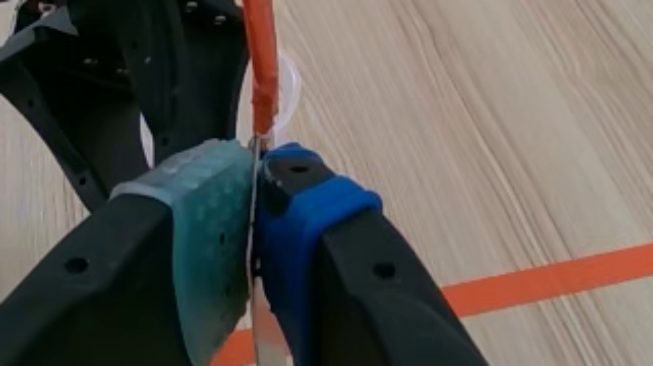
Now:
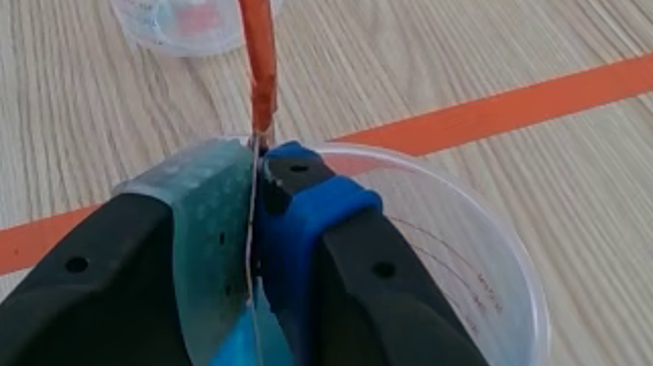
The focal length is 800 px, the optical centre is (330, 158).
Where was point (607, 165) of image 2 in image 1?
[504, 361]
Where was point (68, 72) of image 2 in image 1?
hidden
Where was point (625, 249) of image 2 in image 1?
out of view
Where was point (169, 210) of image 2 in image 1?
on the gripper
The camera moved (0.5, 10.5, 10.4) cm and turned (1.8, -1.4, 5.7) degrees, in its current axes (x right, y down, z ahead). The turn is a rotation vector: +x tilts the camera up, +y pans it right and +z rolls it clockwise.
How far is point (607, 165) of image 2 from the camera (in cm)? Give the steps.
In image 1: (504, 361)
Lens distortion: small
Without the rotation = (504, 361) rotated by (-1.8, 1.4, -5.7) degrees = (547, 370)
Shift in y = 370 − 165 = 205 px
Pixels from centre = 370 − 158 = 212 px
Depth = (focal length × move down − pixels from centre × move ahead) / shift = (800 × 10.5 − 212 × 10.4) / 205 = (8400 − 2204.8) / 205 = 6195.2 / 205 = 30.2 cm
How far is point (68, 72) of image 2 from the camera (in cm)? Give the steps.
In image 1: hidden, so can't triangulate
Estimated depth ≈ 34.8 cm
